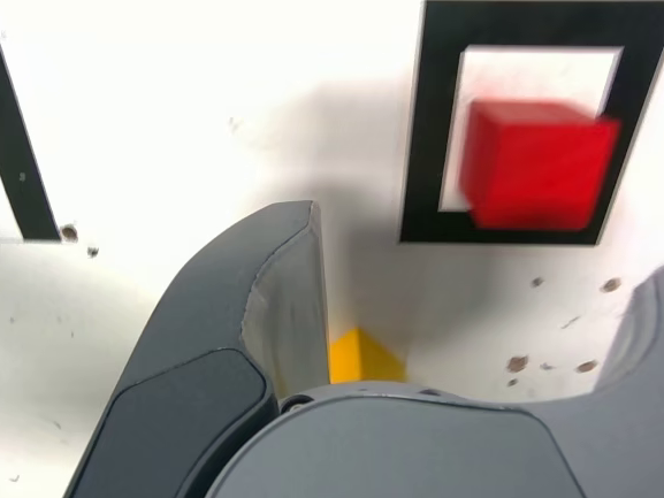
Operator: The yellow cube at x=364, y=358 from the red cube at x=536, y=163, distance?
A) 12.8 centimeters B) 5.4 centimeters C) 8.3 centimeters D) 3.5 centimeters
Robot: A
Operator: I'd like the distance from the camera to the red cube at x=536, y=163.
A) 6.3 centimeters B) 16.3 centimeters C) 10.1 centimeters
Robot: B
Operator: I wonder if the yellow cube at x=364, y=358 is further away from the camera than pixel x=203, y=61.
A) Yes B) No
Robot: A
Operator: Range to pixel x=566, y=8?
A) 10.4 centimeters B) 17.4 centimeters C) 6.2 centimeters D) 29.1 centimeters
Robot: B
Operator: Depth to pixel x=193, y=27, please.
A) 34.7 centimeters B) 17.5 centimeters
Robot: B
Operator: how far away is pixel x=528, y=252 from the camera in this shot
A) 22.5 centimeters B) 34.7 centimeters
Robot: A
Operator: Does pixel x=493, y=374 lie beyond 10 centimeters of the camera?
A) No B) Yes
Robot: B
